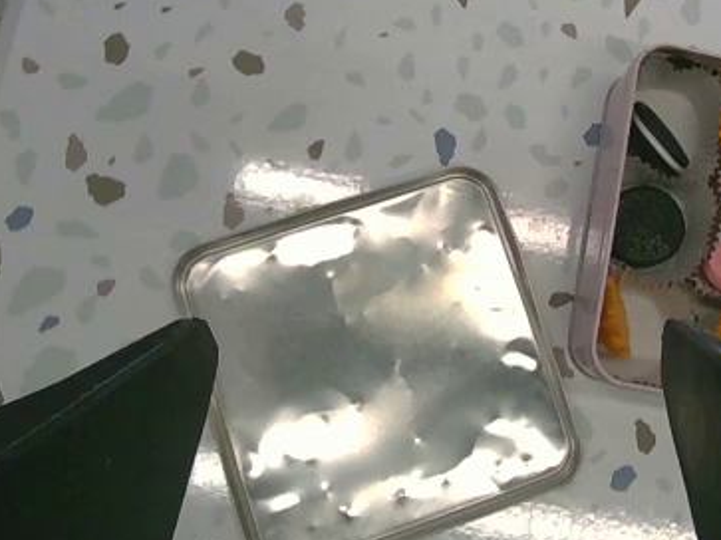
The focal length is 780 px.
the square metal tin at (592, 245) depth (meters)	0.409
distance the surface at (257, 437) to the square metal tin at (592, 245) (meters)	0.210
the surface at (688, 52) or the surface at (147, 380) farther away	surface at (688, 52)
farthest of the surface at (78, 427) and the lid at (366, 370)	lid at (366, 370)
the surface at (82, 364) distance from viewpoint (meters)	0.448
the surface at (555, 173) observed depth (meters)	0.437
